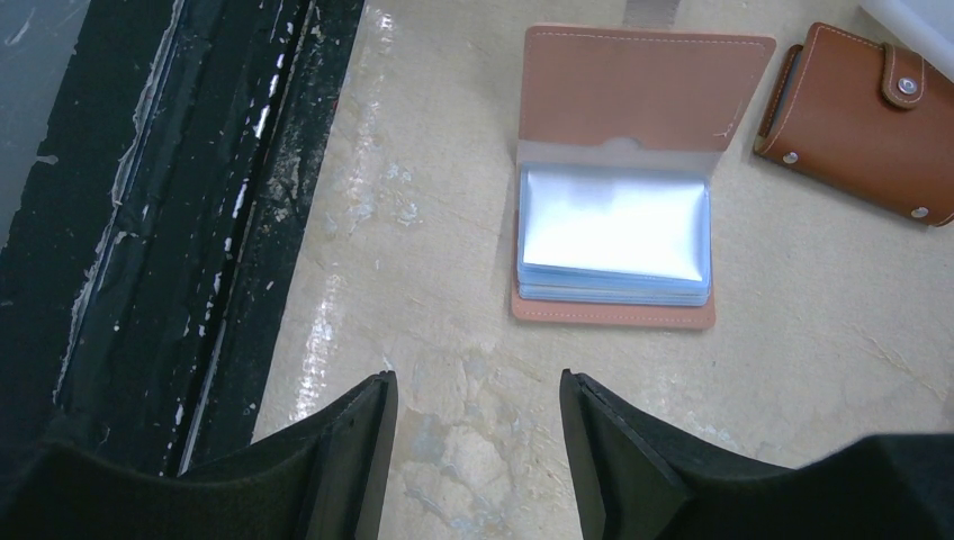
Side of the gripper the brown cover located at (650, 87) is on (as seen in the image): right
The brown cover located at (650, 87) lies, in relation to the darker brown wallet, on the left side of it in the image.
